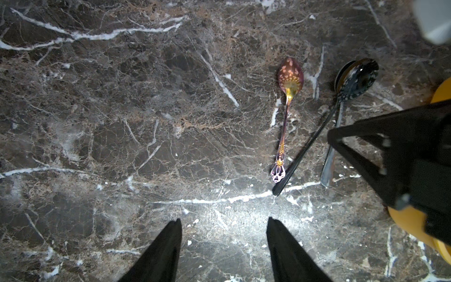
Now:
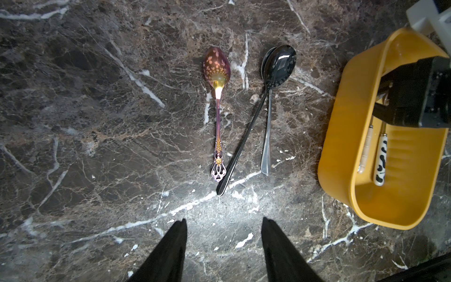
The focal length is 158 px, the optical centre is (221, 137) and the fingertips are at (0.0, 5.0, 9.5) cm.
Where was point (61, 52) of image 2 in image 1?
[171, 56]
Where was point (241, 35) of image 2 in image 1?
[317, 47]
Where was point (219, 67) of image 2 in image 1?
[293, 75]
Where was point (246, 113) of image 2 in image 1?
[313, 122]
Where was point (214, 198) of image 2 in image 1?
[269, 197]
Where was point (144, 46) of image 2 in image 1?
[230, 54]
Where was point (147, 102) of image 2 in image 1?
[225, 101]
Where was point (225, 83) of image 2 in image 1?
[297, 91]
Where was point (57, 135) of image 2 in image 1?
[158, 118]
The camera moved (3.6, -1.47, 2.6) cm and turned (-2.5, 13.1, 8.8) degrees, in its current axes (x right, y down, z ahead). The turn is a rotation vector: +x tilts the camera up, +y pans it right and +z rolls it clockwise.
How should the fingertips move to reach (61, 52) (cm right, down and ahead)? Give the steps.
Same point in image 1: (171, 56)
Lens distortion: small
With the camera's turn undone = (171, 56) rotated by (2.5, -13.1, -8.8) degrees = (111, 50)
Parallax in x = 111 - 61 = 50 px
Pixels from centre = 111 - 221 = -110 px
Depth = (focal length * move right - pixels from centre * move ahead) / parallax = (158 * 3.6 - (-110) * 2.6) / 50 = (568.8 - (-286)) / 50 = 854.8 / 50 = 17.1 cm
Right of the camera ≈ -17.4 cm
Down from the camera ≈ -8.5 cm
From the fingertips = (right, down, depth) - fingertips = (-17.4, -8.5, 17.1) - (0.0, 5.0, 9.5) = (-17.4, -13.5, 7.6) cm
Between the fingers? no
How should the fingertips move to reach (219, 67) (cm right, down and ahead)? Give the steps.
Same point in image 1: (293, 75)
Lens distortion: small
With the camera's turn undone = (293, 75) rotated by (2.5, -13.1, -8.8) degrees = (244, 64)
Parallax in x = 244 - 219 = 25 px
Pixels from centre = 244 - 221 = 23 px
Depth = (focal length * move right - pixels from centre * move ahead) / parallax = (158 * 3.6 - 23 * 2.6) / 25 = (568.8 - 59.8) / 25 = 509 / 25 = 20.4 cm
Right of the camera ≈ -0.2 cm
Down from the camera ≈ -8.4 cm
From the fingertips = (right, down, depth) - fingertips = (-0.2, -8.4, 20.4) - (0.0, 5.0, 9.5) = (-0.2, -13.4, 10.9) cm
Between the fingers? no
